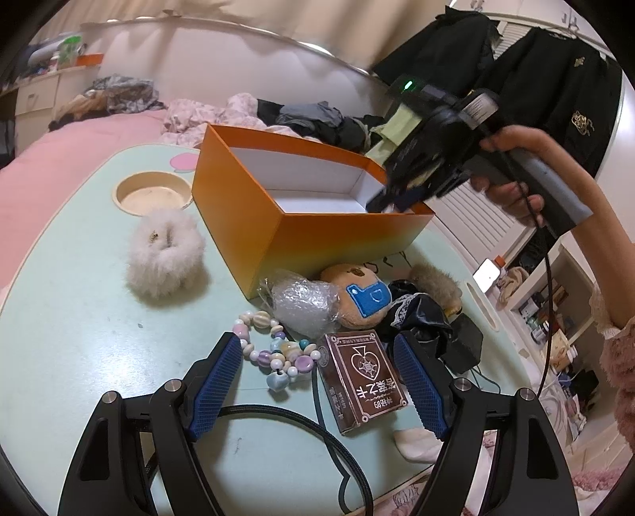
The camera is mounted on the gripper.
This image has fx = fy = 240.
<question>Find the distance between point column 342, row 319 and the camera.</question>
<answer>Point column 342, row 319 lies at roughly 145 mm from the camera.</answer>
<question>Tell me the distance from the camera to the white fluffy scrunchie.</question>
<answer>Seen from the camera, the white fluffy scrunchie lies at a depth of 106 mm.</answer>
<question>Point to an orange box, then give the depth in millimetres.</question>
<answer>column 318, row 234, 140 mm</answer>
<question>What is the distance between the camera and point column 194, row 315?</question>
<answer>The camera sees point column 194, row 315 at a depth of 123 mm.</answer>
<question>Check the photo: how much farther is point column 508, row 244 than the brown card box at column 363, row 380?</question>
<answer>Seen from the camera, point column 508, row 244 lies further off than the brown card box at column 363, row 380 by about 562 mm.</answer>
